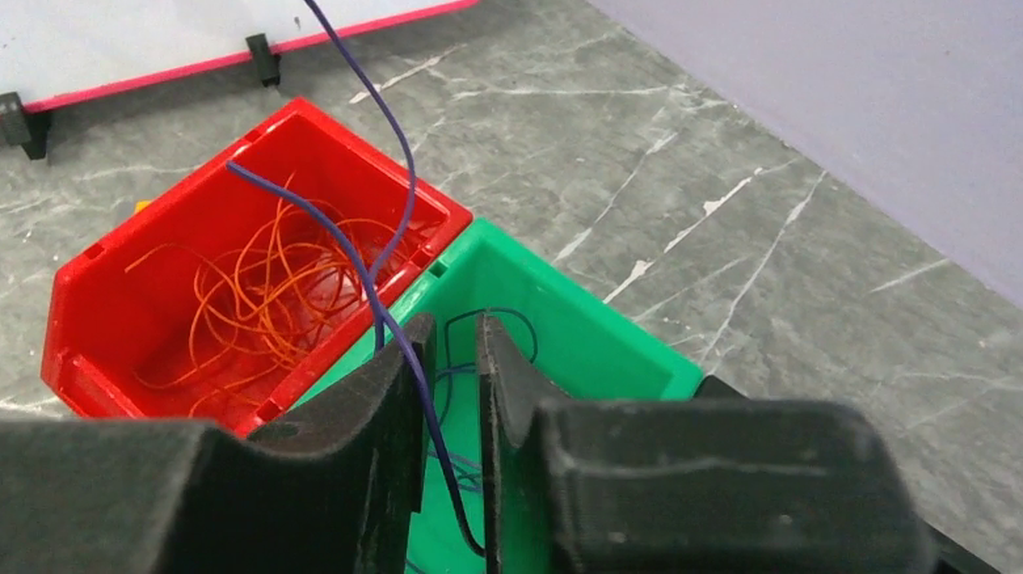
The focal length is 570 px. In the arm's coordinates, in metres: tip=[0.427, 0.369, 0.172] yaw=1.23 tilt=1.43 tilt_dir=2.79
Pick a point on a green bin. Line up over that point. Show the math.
Green bin: at (607, 363)
Going straight down, the gripper lands at: (447, 462)
Gap right in the picture ≈ 0.071 m
Gap up in the picture ≈ 0.033 m
Picture right, in the arm's axes = (cos(yaw), sin(yaw)) = (cos(1.23), sin(1.23)) = (0.334, 0.942)
Picture up, in the arm's axes = (-sin(yaw), cos(yaw)) = (-0.942, 0.334)
Move = gap right × picture right + gap up × picture up = 0.071 × (0.334, 0.942) + 0.033 × (-0.942, 0.334) = (-0.007, 0.078) m
Goal = tip + move = (0.427, 0.369) + (-0.007, 0.078) = (0.420, 0.447) m
Distance to move = √((-0.007)² + 0.078²) = 0.078 m
Lined up to begin with (within 0.02 m)? 0.078 ≥ 0.02, so no
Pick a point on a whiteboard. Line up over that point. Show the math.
Whiteboard: at (67, 24)
Going straight down, the gripper lands at: (447, 462)
Gap right in the picture ≈ -0.241 m
Gap up in the picture ≈ 0.239 m
Picture right, in the arm's axes = (cos(yaw), sin(yaw)) = (cos(1.23), sin(1.23)) = (0.334, 0.942)
Picture up, in the arm's axes = (-sin(yaw), cos(yaw)) = (-0.942, 0.334)
Move = gap right × picture right + gap up × picture up = -0.241 × (0.334, 0.942) + 0.239 × (-0.942, 0.334) = (-0.306, -0.147) m
Goal = tip + move = (0.427, 0.369) + (-0.306, -0.147) = (0.121, 0.222) m
Distance to move = √((-0.306)² + (-0.147)²) = 0.339 m
Lined up to begin with (within 0.02 m)? 0.339 ≥ 0.02, so no
